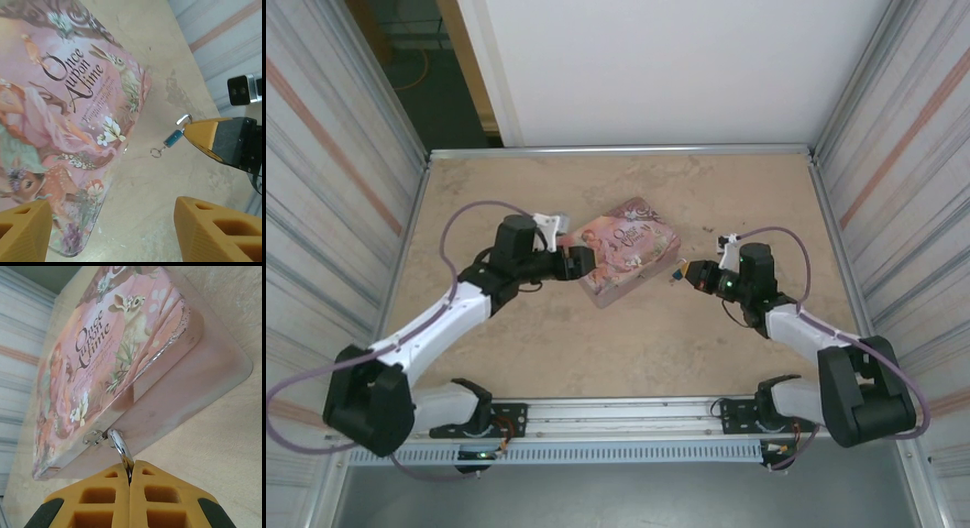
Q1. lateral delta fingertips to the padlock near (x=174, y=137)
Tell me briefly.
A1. For the padlock near (x=174, y=137): 8.4cm right.

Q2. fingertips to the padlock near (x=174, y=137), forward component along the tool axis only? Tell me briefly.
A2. Estimated 17.9cm.

